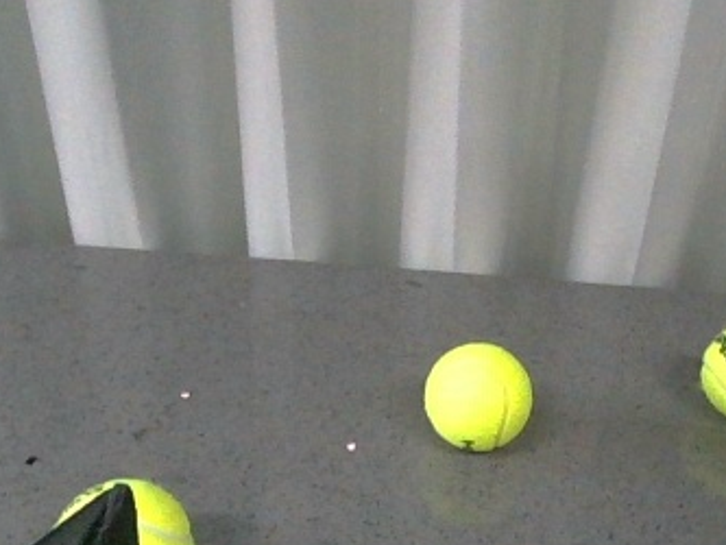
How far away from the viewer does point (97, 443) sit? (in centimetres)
53.8
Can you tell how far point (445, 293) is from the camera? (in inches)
28.8
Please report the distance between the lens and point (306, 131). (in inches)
27.7
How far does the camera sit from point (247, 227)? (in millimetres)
763
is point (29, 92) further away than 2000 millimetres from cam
no
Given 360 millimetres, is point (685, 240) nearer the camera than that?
no
